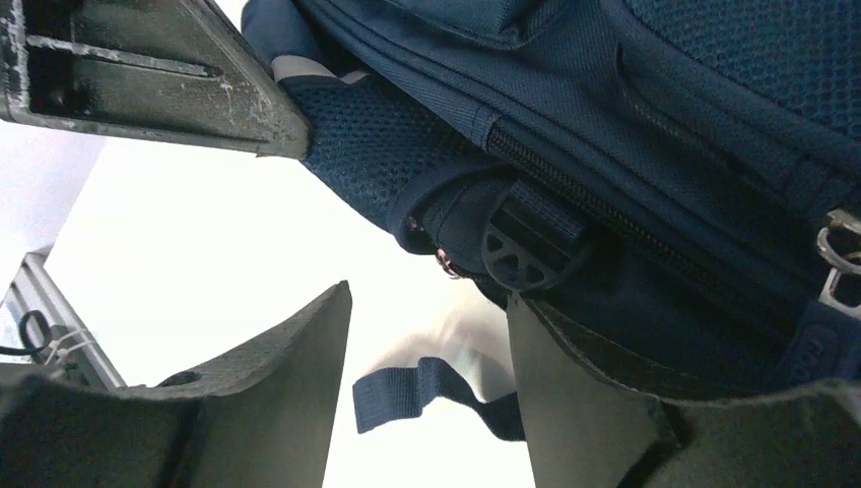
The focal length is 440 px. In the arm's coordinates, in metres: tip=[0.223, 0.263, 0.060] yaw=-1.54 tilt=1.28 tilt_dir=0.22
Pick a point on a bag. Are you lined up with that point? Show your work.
Bag: at (596, 146)
Spot straight below the gripper: (500, 318)
Offset right in the picture ≈ 0.063 m
Offset up in the picture ≈ 0.027 m
Picture right, in the arm's axes = (cos(yaw), sin(yaw)) = (cos(-1.54), sin(-1.54)) = (0.031, -1.000)
Picture up, in the arm's axes = (-sin(yaw), cos(yaw)) = (1.000, 0.031)
Move = offset right * picture right + offset up * picture up = 0.063 * (0.031, -1.000) + 0.027 * (1.000, 0.031) = (0.029, -0.062) m
Target = tip + move = (0.223, 0.263) + (0.029, -0.062) = (0.252, 0.201) m
Length of the move = sqrt(0.029^2 + (-0.062)^2) = 0.068 m
Lined up (within 0.02 m)? 0.068 >= 0.02, so no
